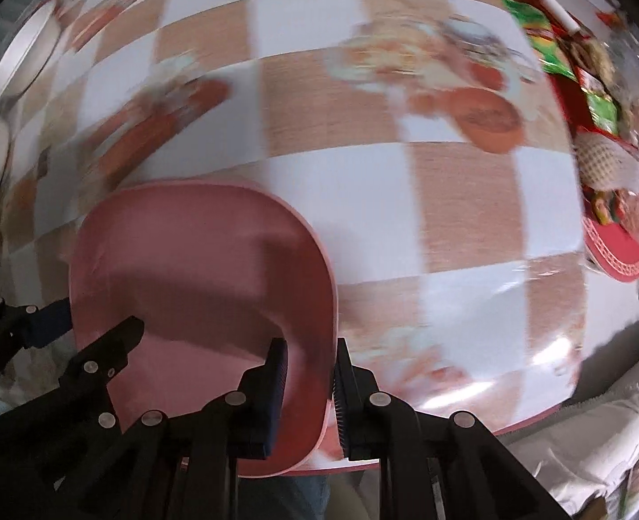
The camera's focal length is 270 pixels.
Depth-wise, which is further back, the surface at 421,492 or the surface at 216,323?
surface at 216,323
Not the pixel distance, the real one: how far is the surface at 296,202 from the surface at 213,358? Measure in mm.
88
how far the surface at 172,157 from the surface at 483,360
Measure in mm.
202
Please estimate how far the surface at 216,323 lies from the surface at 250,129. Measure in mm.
99
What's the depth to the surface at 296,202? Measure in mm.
127
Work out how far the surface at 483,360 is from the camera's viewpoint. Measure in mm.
124
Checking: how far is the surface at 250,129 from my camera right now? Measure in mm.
125
